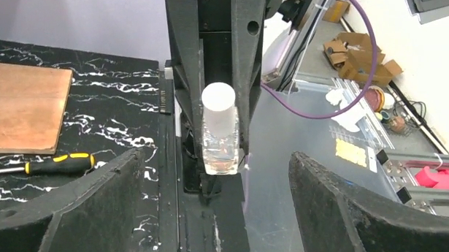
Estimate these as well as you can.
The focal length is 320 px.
Prompt: Suppose a depth sensor read the screwdriver at (71, 163) as exactly as far away as the white cap at (217, 93), and the reading for the white cap at (217, 93) was accurate. Was the reading for the screwdriver at (71, 163) too high or too low?
Response: Too low

Prompt: With the origin at the screwdriver at (71, 163) and x increasing to the right in the image, is the white cap at (217, 93)'s x coordinate negative or positive?
Response: Positive

Prompt: Picture a shutter sliding up over the image from the bottom. Which gets covered first: the white cap at (217, 93) or the screwdriver at (71, 163)?
Response: The screwdriver

Prompt: With one ping from a sonar on the camera, would it pick up the echo off the screwdriver at (71, 163) before the one off the white cap at (217, 93)?
Response: No

Prompt: The arm must reach the white cap at (217, 93), starting from the screwdriver at (71, 163); which direction across the image is that, right or left?
Response: Right

